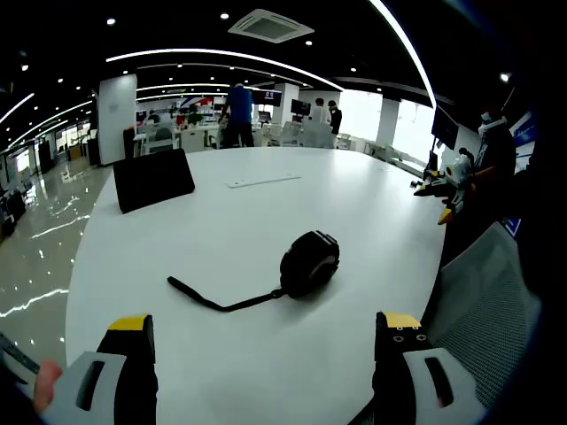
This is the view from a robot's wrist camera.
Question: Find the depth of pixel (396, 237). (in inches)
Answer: The depth is 16.5 in.

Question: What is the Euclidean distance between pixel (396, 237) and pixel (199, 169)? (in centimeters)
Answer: roughly 73.1 cm

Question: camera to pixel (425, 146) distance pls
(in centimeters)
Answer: Pixel (425, 146) sits about 339.4 cm away.

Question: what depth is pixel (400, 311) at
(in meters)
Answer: It's about 0.233 m away.

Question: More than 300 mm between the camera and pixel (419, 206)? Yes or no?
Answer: Yes

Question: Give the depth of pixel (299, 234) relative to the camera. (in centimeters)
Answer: 39.1 cm.

